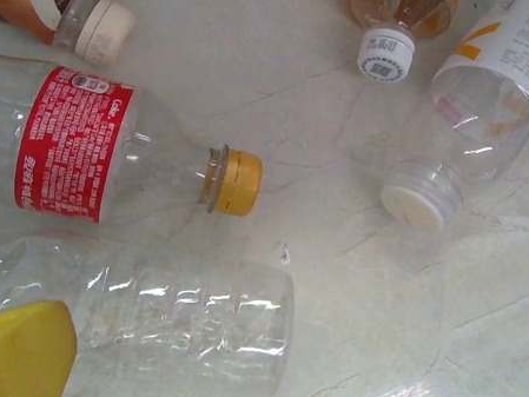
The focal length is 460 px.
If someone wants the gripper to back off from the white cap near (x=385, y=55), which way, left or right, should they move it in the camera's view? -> Left.
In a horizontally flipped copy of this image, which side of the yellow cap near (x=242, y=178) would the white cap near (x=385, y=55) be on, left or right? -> Left.
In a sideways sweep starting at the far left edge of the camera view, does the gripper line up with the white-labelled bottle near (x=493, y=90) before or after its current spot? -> After.
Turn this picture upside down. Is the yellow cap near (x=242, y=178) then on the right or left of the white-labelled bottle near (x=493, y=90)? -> Right.
